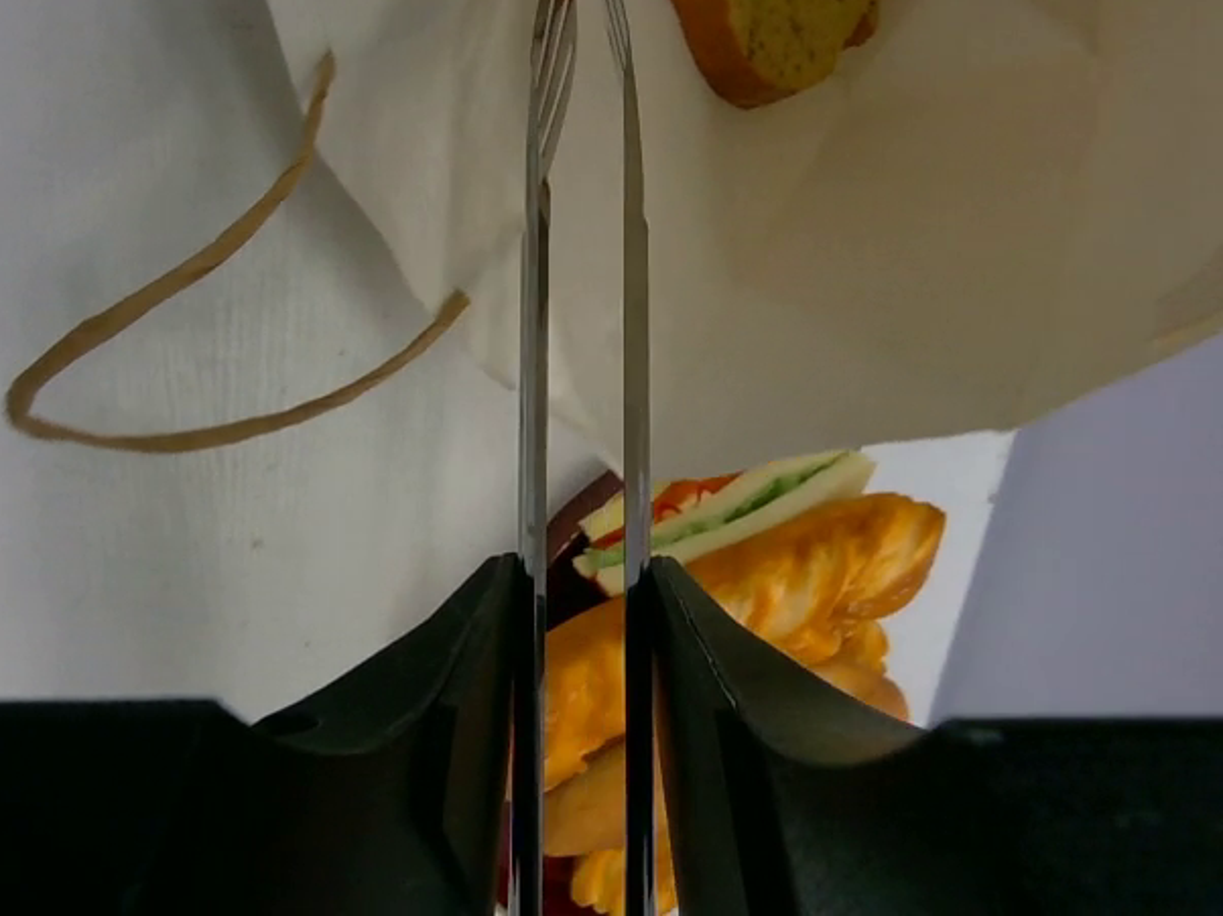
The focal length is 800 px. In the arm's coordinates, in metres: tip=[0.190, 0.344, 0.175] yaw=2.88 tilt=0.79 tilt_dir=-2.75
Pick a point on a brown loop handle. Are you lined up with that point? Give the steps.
Brown loop handle: pixel (118, 317)
Where the gripper would land if lowered vertically: (274, 335)
Gap right in the picture ≈ -0.044 m
Gap up in the picture ≈ 0.014 m
Picture right, in the arm's axes = (cos(yaw), sin(yaw)) = (cos(2.88), sin(2.88)) = (-0.966, 0.259)
Picture up, in the arm's axes = (-sin(yaw), cos(yaw)) = (-0.259, -0.966)
Move = gap right * picture right + gap up * picture up = -0.044 * (-0.966, 0.259) + 0.014 * (-0.259, -0.966) = (0.039, -0.025) m
Target = tip + move = (0.190, 0.344) + (0.039, -0.025) = (0.229, 0.319) m
Length of the move = sqrt(0.039^2 + (-0.025)^2) = 0.046 m
Lined up (within 0.02 m)? 0.046 >= 0.02, so no
